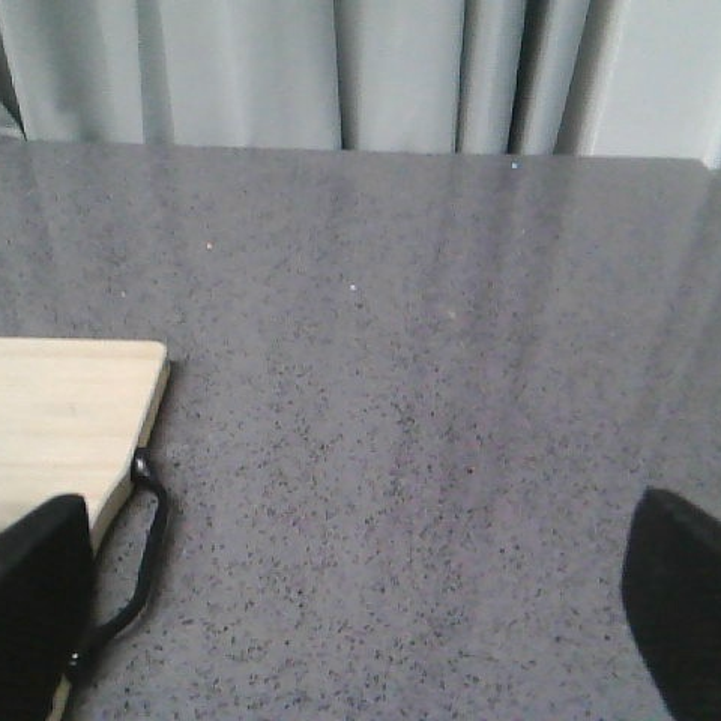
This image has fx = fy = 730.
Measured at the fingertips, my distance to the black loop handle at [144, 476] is 25.5 cm.
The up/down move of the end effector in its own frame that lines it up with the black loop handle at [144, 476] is 10.9 cm down.
